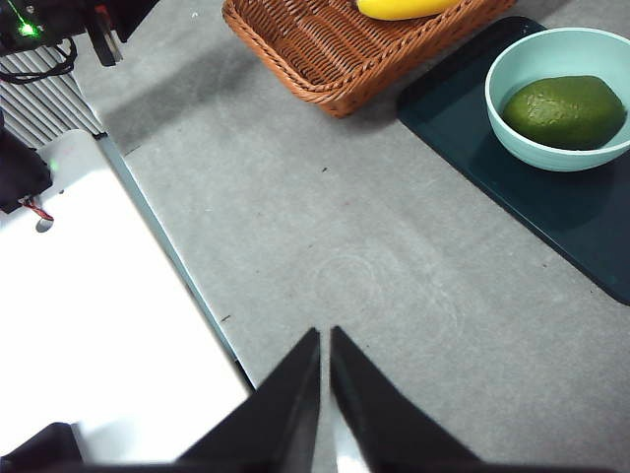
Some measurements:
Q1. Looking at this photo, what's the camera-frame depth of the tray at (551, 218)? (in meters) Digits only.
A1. 0.339

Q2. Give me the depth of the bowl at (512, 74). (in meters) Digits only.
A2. 0.359

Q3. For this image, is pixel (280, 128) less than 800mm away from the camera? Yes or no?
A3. yes

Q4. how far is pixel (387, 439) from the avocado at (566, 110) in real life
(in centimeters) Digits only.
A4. 32.7

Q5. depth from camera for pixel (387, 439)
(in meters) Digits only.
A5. 0.071

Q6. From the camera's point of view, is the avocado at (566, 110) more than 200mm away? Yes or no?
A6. yes

